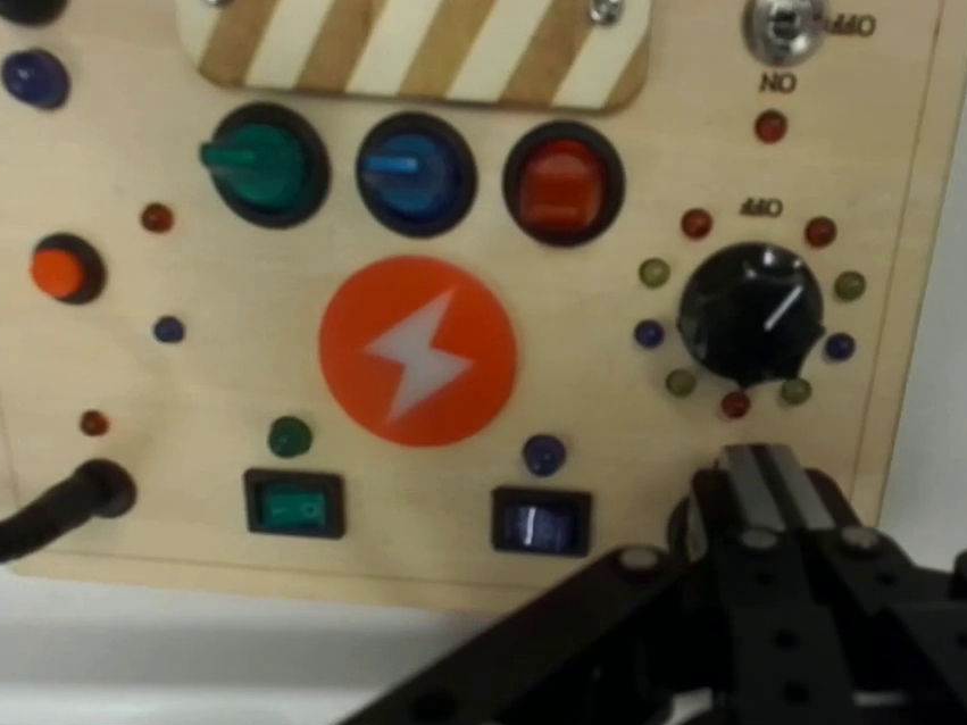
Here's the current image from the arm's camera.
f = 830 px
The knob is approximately 2.6cm in width.
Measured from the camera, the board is 16.2cm away.
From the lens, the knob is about 15.0cm away.
